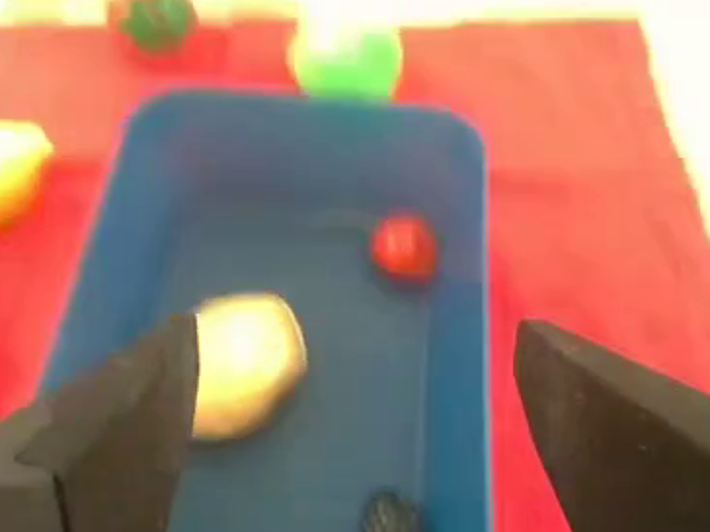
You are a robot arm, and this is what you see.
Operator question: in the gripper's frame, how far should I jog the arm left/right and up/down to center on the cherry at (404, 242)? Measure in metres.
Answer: It's 0.03 metres right and 0.03 metres down in the gripper's frame.
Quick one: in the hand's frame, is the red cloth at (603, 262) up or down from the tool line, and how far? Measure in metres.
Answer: It's 0.04 metres down.
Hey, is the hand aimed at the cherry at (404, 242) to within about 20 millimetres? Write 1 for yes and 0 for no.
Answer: 0
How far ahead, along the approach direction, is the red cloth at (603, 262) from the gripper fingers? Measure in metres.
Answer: Something like 0.16 metres.
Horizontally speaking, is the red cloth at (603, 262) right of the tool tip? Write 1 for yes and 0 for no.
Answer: 1
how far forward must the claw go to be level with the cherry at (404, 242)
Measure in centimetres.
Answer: Around 14 centimetres to go.
